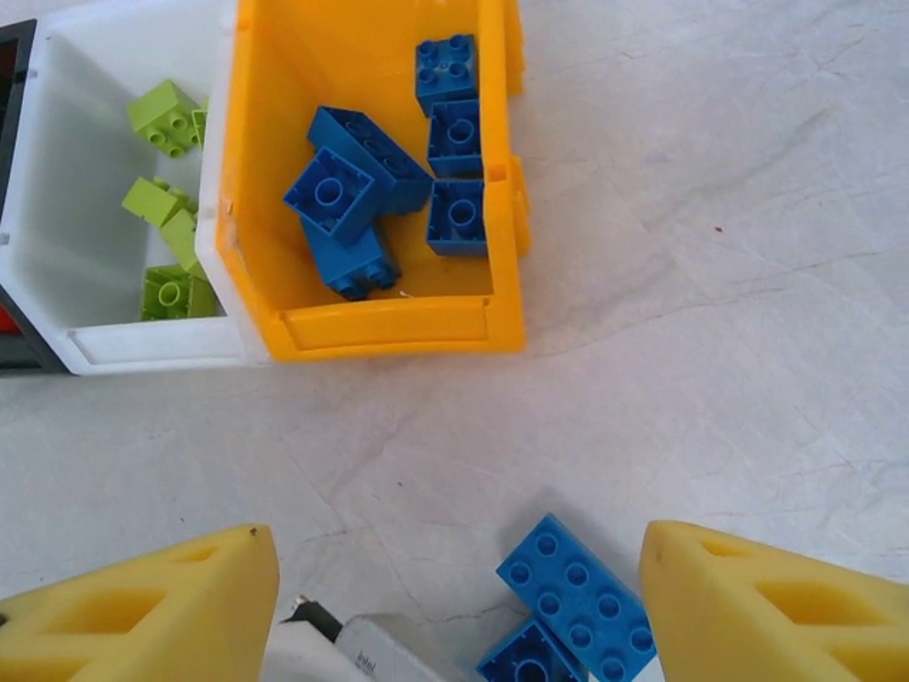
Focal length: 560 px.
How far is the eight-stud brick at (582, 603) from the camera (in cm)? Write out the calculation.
Real size: about 3.3 cm
Endpoints: (553, 633), (612, 574)
Size in the image = sqrt((612 - 553)^2 + (633 - 574)^2) = 83 px
Distance = focal length * real size / size in the image = 560 * 3.3 / 83 = 22.3 cm
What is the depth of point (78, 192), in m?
0.286
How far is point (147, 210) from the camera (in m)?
0.296
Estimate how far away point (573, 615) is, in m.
0.219
